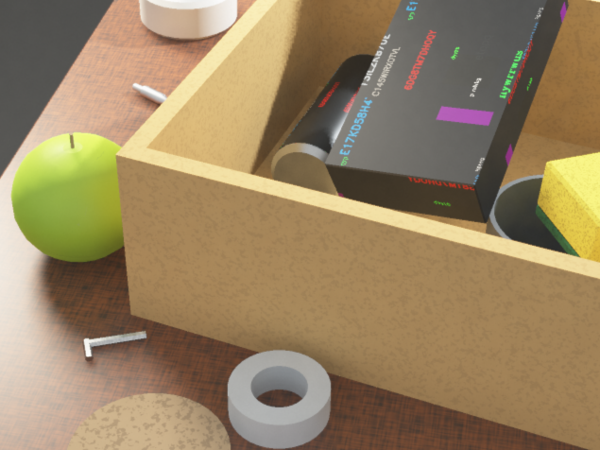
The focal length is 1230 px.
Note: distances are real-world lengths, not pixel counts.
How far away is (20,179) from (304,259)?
0.201 metres

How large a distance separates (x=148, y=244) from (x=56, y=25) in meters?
1.902

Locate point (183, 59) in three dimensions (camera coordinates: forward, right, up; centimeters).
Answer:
(99.6, -9.4, 13.4)

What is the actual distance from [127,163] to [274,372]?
0.144 meters

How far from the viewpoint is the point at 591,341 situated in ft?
2.070

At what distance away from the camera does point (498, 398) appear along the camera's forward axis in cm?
68.0

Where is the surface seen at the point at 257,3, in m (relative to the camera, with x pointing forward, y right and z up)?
(0.822, -0.028, 0.148)

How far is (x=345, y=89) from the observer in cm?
85.9

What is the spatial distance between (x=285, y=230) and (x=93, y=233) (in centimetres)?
14.8

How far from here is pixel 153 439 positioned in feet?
2.207

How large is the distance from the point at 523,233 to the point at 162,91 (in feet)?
1.087

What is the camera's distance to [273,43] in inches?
33.09

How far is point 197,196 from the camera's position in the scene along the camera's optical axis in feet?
2.221

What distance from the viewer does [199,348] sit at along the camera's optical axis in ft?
2.410

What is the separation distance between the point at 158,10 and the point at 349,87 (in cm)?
22.3

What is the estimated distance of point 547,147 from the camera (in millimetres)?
900

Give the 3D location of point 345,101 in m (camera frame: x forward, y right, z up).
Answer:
(0.847, 0.031, 0.085)

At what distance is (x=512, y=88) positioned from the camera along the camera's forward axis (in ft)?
2.342
